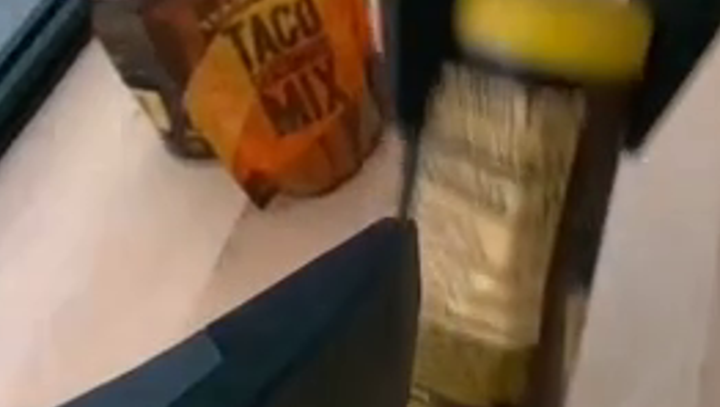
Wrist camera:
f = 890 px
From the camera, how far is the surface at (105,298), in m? Approximately 0.363 m.
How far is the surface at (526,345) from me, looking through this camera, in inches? Somewhere near 7.7 in.
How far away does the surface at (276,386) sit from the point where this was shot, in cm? It's 7.0 cm away.
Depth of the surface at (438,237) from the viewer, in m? The depth is 0.195 m.
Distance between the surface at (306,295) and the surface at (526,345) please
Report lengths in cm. Best guess: 11.8 cm.
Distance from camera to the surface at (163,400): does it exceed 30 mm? yes
